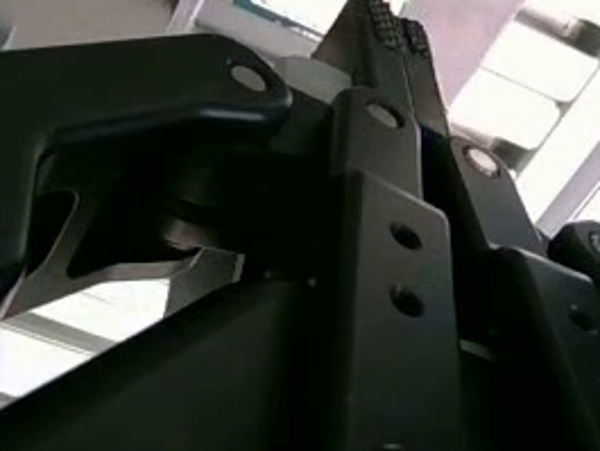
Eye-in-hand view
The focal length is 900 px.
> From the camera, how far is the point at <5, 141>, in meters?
0.085 m.
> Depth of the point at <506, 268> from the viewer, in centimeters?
10.2 cm.
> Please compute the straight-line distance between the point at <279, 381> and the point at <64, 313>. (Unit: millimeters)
221 mm.
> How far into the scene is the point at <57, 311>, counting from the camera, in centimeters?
28.7 cm.
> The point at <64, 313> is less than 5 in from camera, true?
No.
